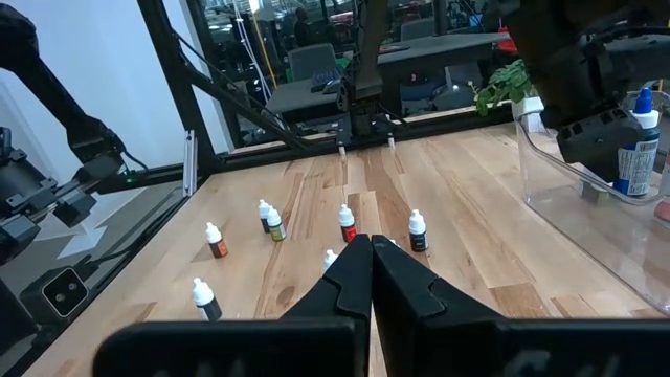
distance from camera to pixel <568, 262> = 0.325 meters
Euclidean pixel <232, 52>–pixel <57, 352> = 3.465 meters
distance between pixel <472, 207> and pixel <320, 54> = 2.511 meters
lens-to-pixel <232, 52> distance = 3.353 meters
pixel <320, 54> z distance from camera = 2.681 meters
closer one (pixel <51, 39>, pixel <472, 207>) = Pixel <472, 207>
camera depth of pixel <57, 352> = 0.343 meters
